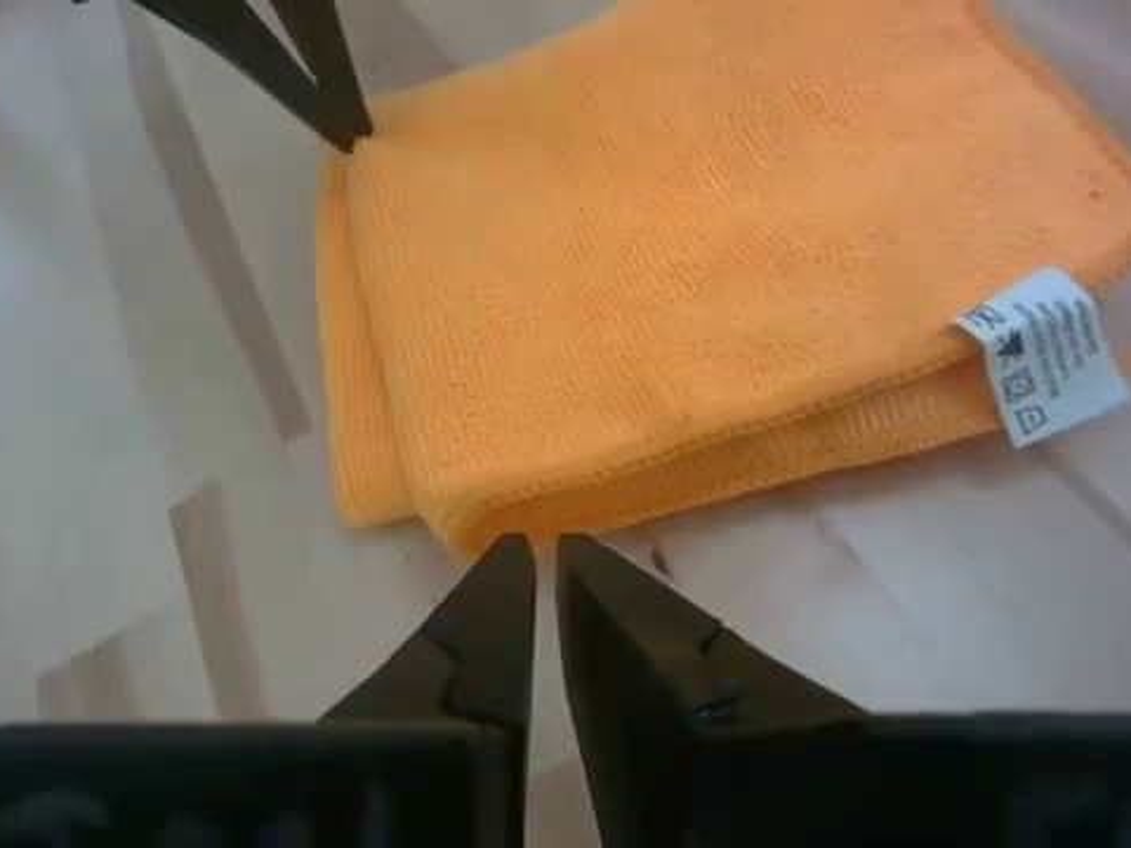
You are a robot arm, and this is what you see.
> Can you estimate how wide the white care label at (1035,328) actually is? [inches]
0.8 inches
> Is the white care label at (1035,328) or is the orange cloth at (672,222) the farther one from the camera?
the orange cloth
